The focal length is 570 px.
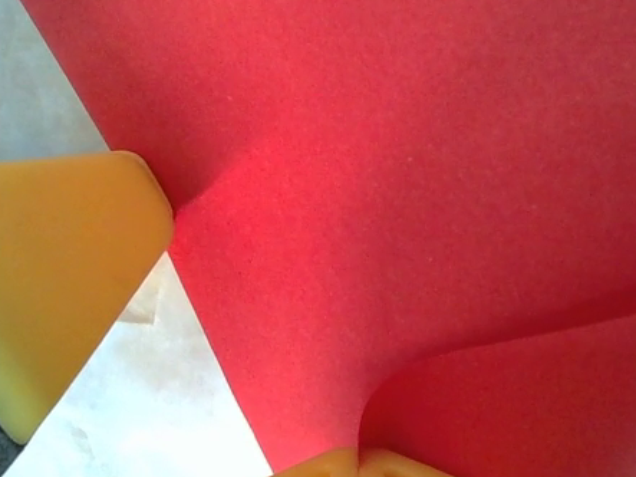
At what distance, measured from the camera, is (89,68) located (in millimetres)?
105

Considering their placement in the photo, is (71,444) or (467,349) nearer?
(467,349)

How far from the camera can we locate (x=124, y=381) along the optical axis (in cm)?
13.7

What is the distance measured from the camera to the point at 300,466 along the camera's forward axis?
8.1 cm

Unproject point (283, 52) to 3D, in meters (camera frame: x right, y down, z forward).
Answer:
(-0.004, -0.025, 0.077)

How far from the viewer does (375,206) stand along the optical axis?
75mm

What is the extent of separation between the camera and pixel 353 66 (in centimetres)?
7.1

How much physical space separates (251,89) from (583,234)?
0.05 metres

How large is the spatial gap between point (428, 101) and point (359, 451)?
53 millimetres

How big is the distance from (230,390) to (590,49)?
0.283 feet

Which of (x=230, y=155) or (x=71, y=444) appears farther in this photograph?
(x=71, y=444)

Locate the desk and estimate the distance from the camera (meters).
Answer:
[157,415], 0.133 meters

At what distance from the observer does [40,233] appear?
6.7 centimetres

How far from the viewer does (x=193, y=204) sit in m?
0.10

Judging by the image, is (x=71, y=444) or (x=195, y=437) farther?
(x=71, y=444)

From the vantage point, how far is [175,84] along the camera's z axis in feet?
0.30

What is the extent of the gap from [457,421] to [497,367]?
0.037ft

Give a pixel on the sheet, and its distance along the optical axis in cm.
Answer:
(473, 128), 6.4 cm

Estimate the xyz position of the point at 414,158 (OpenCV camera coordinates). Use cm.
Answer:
(1.2, -1.0, 7.0)
